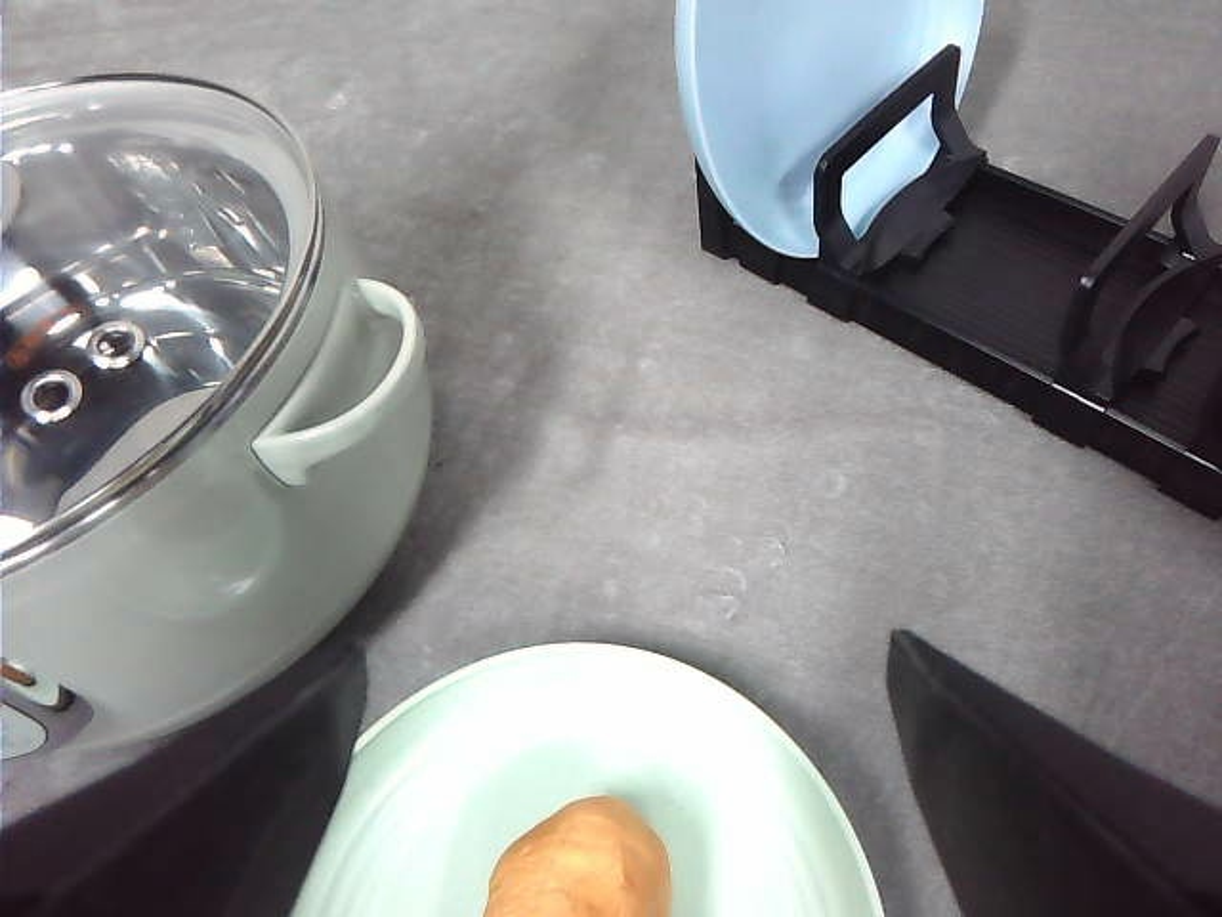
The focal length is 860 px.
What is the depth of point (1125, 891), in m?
0.07
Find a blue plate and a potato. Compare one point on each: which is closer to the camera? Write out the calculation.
Blue plate: pixel (778, 75), depth ~ 38.5 cm
Potato: pixel (592, 860), depth ~ 24.4 cm
Depths: 24.4 < 38.5
Closer: potato
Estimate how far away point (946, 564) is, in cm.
34.3
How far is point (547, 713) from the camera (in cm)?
32.0
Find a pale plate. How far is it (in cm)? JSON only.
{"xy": [531, 730], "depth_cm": 32.0}
